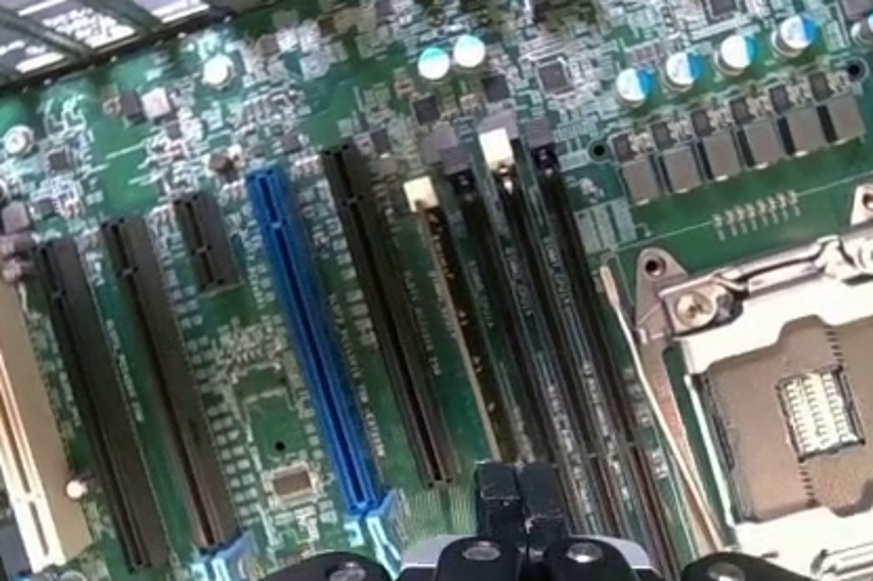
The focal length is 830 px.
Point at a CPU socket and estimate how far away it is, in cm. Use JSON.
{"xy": [819, 414], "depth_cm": 20.4}
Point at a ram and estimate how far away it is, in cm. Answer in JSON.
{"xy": [462, 332], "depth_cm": 21.0}
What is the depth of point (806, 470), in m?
0.204
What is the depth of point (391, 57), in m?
0.214
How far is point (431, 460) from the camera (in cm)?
20.5
